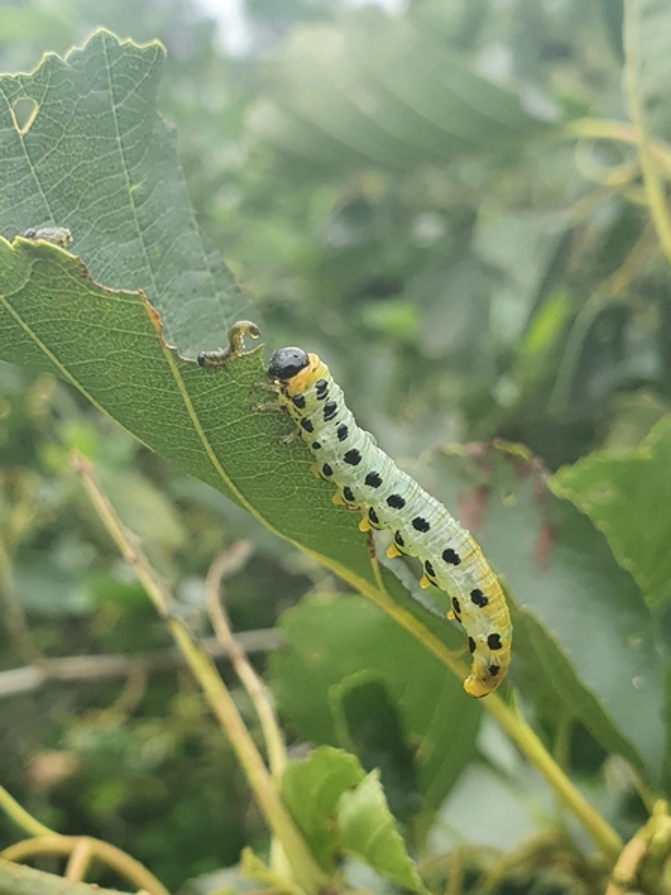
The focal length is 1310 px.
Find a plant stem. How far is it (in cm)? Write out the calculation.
Position in the image: (517, 736)
Edge pixels: (379, 592), (619, 853)
Size in pixels = √((619 − 379)² + (853 − 592)²) = 355 px
Real size ≈ 2.9 cm
Depth = focal length × real size ÷ size in pixels = 1310 × 2.9 ÷ 355 = 10.7 cm
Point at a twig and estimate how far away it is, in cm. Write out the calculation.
Position in the image: (242, 659)
Edge pixels: (215, 560), (278, 780)
Size in pixels = √((278 − 215)² + (780 − 560)²) = 229 px
Real size ≈ 2.1 cm
Depth = focal length × real size ÷ size in pixels = 1310 × 2.1 ÷ 229 = 12.0 cm
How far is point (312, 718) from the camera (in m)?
0.13
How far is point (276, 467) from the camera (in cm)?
10.0
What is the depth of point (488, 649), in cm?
10.8
